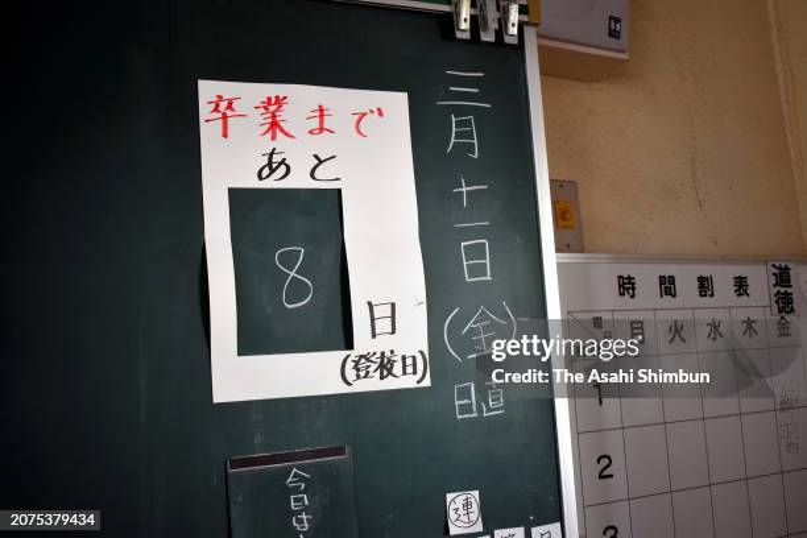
Hey, how wide's the white paper taped to board at [368, 223]?
0.29 m.

In the real world, how long is the white paper taped to board at [368, 223]?
0.42 m.

